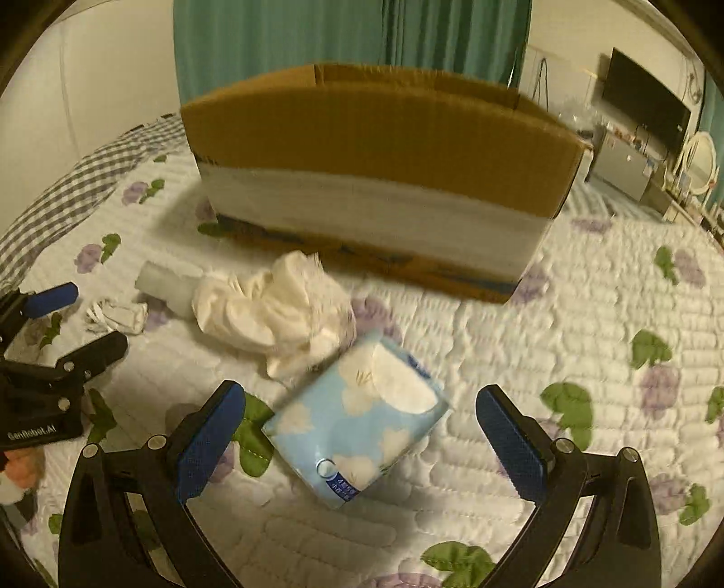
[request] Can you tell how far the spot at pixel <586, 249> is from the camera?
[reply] about 175 mm
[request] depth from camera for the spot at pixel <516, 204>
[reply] about 104 mm
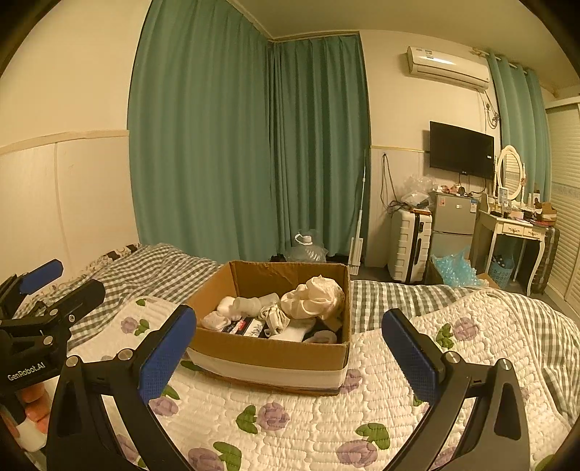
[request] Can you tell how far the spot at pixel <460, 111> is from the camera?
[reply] about 1348 mm
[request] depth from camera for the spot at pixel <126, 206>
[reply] about 692 mm
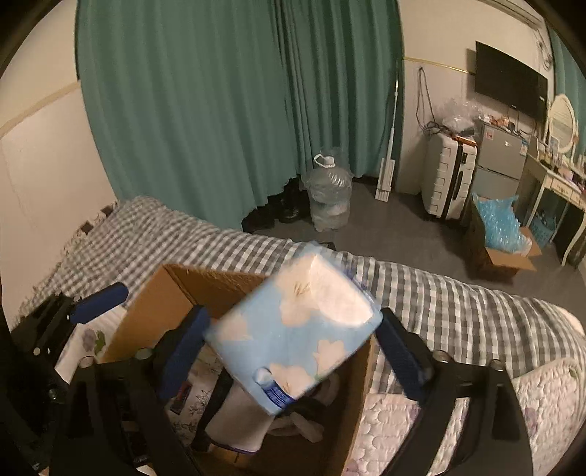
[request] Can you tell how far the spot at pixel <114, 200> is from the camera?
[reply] about 585 mm
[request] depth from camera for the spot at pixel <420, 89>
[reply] about 1159 mm
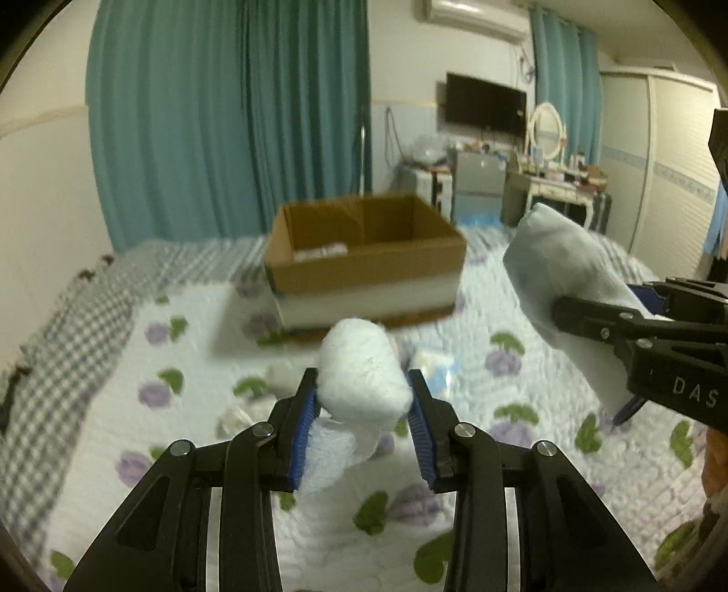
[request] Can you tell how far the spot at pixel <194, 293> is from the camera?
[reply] about 379 mm
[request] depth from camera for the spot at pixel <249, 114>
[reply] about 1588 mm
